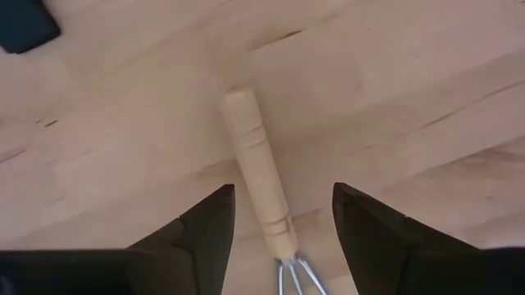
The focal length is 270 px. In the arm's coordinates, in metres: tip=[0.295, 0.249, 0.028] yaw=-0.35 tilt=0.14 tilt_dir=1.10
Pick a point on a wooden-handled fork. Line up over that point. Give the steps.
Wooden-handled fork: at (258, 177)
Spot straight below the gripper: (280, 174)
Gap right in the image ≈ -0.010 m
Gap up in the image ≈ -0.001 m
Image right, in the arm's axes = (cos(yaw), sin(yaw)) = (cos(-0.35), sin(-0.35)) = (0.939, -0.343)
Image up, in the arm's axes = (-sin(yaw), cos(yaw)) = (0.343, 0.939)
Move = gap right × image right + gap up × image up = -0.010 × (0.939, -0.343) + (-0.001) × (0.343, 0.939) = (-0.010, 0.002) m
New position = tip + move = (0.295, 0.249) + (-0.010, 0.002) = (0.285, 0.251) m
Distance to move = √((-0.010)² + 0.002²) = 0.010 m
Lined up to begin with (within 0.02 m)? 0.010 < 0.02, so yes
